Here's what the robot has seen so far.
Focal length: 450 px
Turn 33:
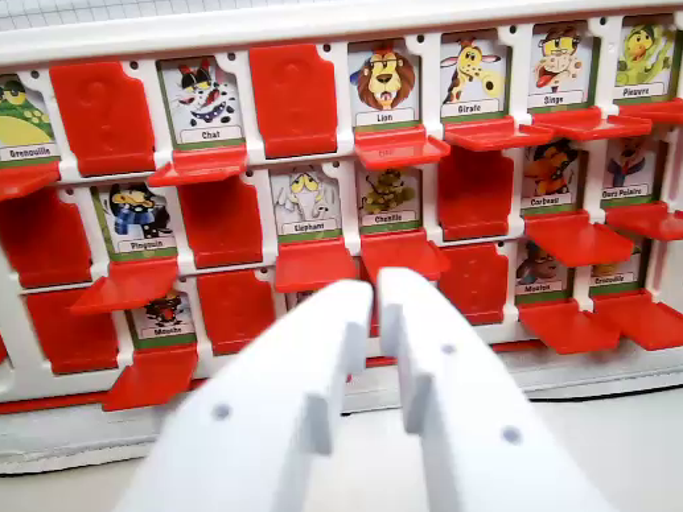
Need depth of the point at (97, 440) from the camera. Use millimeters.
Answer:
194
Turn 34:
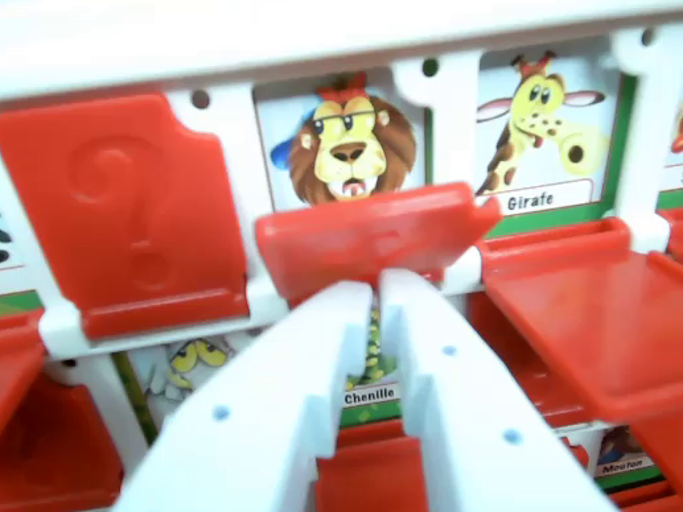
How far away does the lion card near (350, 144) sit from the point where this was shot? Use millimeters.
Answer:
72
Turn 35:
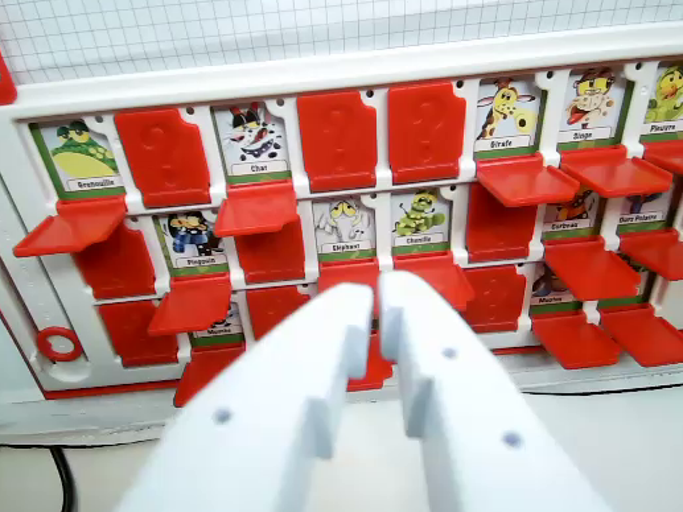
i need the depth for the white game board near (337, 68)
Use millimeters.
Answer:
153
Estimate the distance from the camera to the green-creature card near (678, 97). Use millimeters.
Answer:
175
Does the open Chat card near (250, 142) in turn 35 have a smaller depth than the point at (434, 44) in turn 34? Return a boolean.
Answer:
False
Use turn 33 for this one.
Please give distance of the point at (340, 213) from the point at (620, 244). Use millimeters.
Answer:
99
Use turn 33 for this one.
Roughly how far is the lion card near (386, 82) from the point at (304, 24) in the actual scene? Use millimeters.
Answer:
35
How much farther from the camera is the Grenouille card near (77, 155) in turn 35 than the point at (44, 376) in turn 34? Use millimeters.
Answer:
87
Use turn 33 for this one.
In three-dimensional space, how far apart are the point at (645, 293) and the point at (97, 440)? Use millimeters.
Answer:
241
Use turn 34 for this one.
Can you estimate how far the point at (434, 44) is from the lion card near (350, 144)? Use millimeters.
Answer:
19
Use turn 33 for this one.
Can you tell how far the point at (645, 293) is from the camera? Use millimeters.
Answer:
202
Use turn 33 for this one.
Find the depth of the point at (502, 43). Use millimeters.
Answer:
159
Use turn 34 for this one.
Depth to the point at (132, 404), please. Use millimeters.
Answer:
86
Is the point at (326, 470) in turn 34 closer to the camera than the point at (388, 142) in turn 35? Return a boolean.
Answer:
True
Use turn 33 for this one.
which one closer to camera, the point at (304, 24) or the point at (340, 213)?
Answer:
point at (304, 24)
